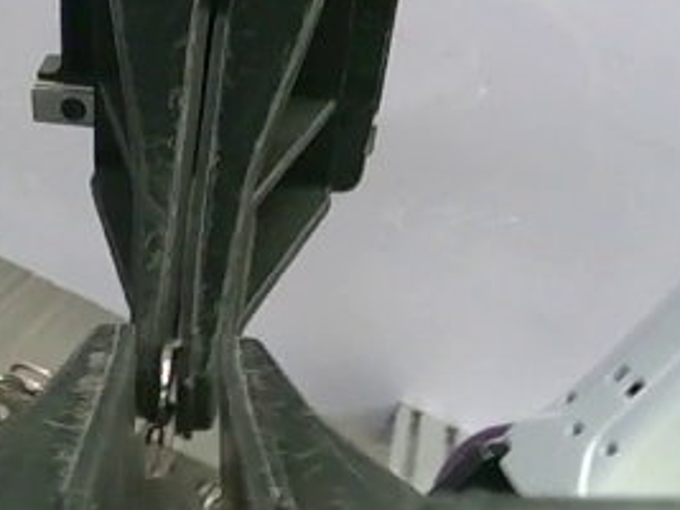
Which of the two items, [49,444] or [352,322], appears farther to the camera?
[352,322]

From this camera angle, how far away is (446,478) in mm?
476

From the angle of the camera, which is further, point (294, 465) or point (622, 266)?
point (622, 266)

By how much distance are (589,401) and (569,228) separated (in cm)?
32.3

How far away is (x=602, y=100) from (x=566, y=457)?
349 millimetres

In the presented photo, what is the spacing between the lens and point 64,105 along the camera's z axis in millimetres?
223

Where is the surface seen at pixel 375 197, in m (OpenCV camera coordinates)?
(0.024, -0.043, 0.755)

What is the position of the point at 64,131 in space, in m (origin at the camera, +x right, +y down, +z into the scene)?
(-0.215, -0.097, 0.760)

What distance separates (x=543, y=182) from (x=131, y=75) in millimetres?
599

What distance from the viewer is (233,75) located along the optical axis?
0.169 m

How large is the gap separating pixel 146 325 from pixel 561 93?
59.6cm

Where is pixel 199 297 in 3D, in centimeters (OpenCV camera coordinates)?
(-2.3, 0.7, 16.4)

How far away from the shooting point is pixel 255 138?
17.0cm

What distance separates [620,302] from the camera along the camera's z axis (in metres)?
0.764

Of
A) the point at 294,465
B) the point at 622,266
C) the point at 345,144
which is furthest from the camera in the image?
the point at 622,266

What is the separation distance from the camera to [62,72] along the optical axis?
224mm

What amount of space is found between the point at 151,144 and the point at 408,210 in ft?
1.949

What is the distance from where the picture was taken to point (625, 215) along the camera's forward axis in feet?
2.431

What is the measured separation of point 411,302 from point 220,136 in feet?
2.028

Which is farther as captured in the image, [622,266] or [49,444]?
[622,266]

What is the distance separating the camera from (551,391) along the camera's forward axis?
0.793 metres

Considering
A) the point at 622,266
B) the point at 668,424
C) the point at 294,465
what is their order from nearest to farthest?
the point at 294,465, the point at 668,424, the point at 622,266

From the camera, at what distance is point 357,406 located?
814 millimetres
